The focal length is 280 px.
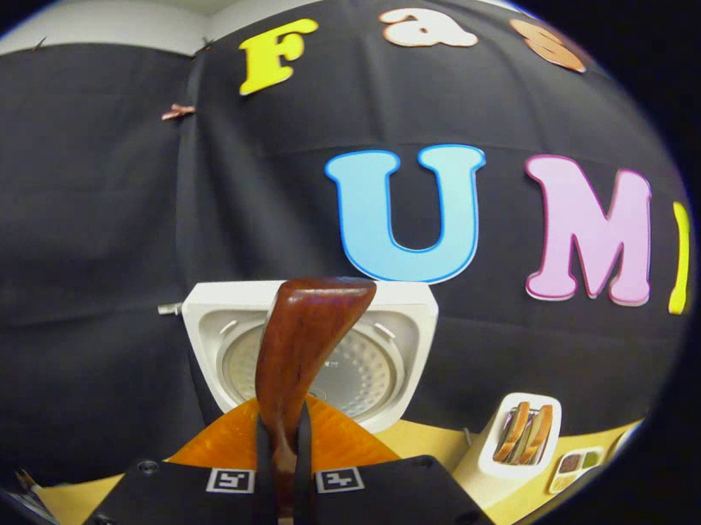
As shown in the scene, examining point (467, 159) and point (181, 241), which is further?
point (181, 241)

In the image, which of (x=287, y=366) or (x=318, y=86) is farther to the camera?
(x=318, y=86)

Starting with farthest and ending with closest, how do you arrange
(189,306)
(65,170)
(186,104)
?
1. (186,104)
2. (65,170)
3. (189,306)

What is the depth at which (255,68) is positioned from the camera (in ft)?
1.824

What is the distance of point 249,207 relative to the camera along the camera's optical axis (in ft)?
2.043

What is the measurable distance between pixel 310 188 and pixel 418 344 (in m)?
0.484

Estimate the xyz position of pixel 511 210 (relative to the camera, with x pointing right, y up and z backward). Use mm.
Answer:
(326, 116, -469)

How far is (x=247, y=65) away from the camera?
55.7 centimetres

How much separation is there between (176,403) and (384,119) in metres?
1.232

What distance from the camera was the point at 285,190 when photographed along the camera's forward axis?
614mm

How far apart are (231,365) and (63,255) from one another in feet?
2.395

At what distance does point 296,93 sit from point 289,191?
30.3 cm

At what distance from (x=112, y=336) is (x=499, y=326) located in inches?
44.61

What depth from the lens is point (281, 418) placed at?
0.089 meters

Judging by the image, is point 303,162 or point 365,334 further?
point 303,162

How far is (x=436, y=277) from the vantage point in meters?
0.549

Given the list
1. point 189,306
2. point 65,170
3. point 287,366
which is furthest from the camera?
point 65,170

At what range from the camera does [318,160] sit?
0.590m

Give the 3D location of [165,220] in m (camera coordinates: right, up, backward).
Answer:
(-0.535, 0.151, -0.668)

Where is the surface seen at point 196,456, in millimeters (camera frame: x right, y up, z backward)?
(-49, -80, -63)

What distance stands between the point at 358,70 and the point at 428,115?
219 millimetres

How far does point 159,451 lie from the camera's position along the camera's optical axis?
0.633 meters

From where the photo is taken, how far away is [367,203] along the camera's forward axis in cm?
57.9
